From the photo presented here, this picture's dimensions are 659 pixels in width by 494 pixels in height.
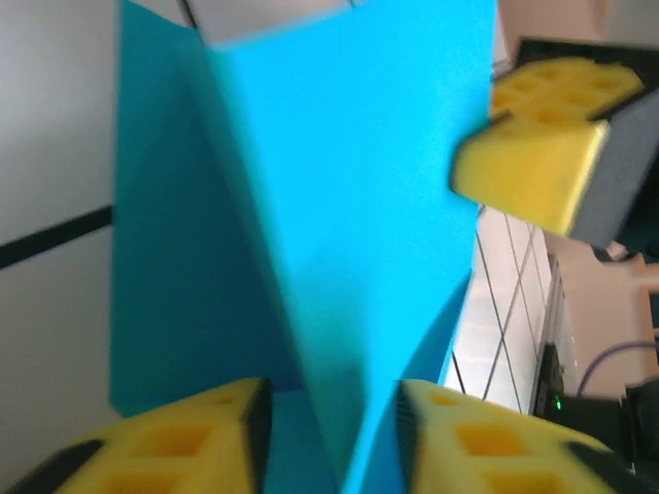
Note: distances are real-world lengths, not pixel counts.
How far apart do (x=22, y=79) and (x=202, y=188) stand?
42 millimetres

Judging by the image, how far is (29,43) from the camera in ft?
0.255

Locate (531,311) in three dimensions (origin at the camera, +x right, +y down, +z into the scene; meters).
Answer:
(0.222, 0.067, 0.440)

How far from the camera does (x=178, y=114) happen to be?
0.103 metres

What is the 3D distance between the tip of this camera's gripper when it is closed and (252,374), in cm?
2.9

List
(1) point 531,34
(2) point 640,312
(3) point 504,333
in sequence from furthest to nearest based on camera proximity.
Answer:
(2) point 640,312 → (1) point 531,34 → (3) point 504,333

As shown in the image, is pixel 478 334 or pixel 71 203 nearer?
pixel 71 203

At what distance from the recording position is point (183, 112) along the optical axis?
104mm

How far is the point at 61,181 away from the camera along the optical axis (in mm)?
80

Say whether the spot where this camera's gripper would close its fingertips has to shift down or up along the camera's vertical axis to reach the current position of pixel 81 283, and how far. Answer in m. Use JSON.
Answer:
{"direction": "up", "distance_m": 0.027}

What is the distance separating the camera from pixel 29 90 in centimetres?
7.7

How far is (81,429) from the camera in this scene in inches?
3.07

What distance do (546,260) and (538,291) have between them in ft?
0.315

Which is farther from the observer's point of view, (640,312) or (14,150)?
(640,312)

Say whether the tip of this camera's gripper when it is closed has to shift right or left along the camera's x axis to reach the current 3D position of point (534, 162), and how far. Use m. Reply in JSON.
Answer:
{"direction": "right", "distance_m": 0.058}

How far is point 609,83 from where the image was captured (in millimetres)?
126

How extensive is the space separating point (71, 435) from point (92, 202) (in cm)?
4.6

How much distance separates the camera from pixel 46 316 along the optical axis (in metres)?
0.075

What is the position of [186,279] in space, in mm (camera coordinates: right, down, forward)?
(-35, 7, 100)

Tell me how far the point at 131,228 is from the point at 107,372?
0.101 ft

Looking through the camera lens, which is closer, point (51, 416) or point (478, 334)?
point (51, 416)

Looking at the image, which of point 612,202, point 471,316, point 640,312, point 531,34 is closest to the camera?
point 612,202

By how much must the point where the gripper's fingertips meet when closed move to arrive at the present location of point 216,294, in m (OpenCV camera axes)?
(-0.030, -0.022, 0.013)

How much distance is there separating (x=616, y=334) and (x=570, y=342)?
7.2cm

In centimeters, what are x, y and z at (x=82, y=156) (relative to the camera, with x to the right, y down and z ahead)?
(-5.1, -1.9, 8.4)

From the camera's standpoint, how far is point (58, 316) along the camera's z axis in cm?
7.7

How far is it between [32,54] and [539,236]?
0.565 meters
